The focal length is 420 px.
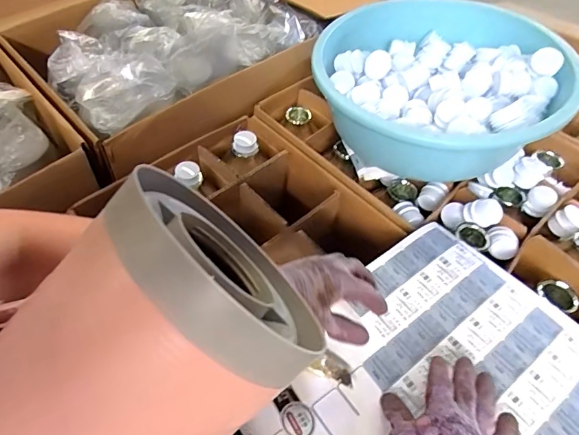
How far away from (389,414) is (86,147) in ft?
1.65

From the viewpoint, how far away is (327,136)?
30.24 inches

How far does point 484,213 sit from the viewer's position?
64.7cm

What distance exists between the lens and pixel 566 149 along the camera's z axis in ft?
2.49

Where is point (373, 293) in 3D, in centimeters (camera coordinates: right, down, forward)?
(8.5, 7.6, 46.1)

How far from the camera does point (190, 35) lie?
28.17 inches

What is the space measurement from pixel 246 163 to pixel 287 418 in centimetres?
38.6

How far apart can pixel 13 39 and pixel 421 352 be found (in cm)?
88.3

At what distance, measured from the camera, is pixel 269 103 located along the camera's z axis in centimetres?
79.4

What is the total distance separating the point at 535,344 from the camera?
0.53 metres

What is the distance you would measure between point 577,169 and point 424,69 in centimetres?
31.3

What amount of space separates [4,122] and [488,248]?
2.342 feet

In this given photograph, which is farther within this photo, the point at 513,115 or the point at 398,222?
the point at 398,222

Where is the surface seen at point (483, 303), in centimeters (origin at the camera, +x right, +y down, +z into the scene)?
(23.1, 10.1, 55.6)

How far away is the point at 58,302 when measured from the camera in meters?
0.20

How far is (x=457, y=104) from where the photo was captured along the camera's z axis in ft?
1.91

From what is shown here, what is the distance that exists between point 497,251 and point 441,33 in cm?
39.6

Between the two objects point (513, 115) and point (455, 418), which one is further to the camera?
point (513, 115)

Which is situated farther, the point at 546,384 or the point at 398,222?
the point at 398,222

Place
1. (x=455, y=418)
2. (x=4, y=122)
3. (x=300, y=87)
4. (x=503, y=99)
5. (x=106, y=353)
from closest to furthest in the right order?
(x=106, y=353) → (x=455, y=418) → (x=4, y=122) → (x=503, y=99) → (x=300, y=87)

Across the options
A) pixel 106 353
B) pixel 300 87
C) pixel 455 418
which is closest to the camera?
pixel 106 353

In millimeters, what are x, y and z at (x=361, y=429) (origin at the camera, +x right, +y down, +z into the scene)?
(69, 212, 463)

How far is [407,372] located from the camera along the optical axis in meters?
0.50
